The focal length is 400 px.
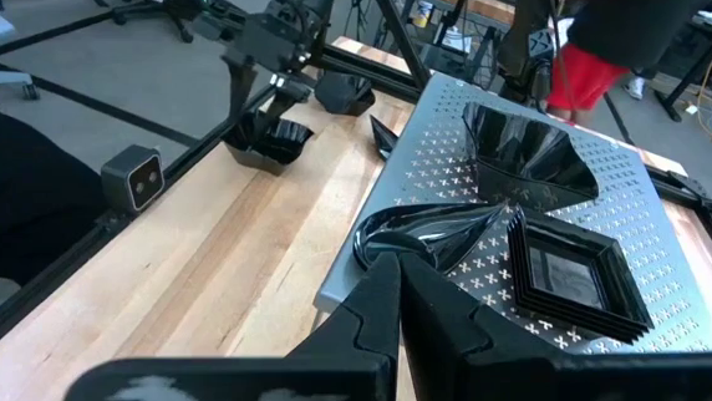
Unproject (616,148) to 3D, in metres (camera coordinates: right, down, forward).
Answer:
(0.264, -0.052, 0.399)

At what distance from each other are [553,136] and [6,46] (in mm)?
2712

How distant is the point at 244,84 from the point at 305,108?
166 millimetres

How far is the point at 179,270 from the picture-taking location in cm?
35.8

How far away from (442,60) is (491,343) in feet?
10.11

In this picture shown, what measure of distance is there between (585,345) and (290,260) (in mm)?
266

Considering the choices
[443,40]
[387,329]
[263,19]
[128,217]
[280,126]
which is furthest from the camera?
[443,40]

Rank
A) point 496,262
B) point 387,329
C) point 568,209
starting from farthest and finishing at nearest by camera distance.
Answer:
point 568,209
point 496,262
point 387,329

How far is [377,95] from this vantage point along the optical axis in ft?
2.31

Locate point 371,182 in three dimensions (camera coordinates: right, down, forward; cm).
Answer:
(2.0, -2.3, 51.8)

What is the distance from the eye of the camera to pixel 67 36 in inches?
90.91

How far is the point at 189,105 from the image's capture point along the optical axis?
82.47 inches

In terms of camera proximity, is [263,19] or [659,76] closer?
[263,19]

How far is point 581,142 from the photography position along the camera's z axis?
39.1cm

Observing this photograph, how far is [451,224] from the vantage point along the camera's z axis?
21.9cm

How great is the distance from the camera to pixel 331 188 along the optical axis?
491 mm

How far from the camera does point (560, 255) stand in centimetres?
22.5

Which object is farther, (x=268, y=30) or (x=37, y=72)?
(x=37, y=72)

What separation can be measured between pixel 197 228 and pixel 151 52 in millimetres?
2428

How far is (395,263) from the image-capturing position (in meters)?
0.10

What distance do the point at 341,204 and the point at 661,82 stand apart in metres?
4.99

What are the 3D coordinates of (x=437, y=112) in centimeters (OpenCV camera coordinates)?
(7.3, -7.9, 36.2)

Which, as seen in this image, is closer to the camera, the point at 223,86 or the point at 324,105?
the point at 324,105
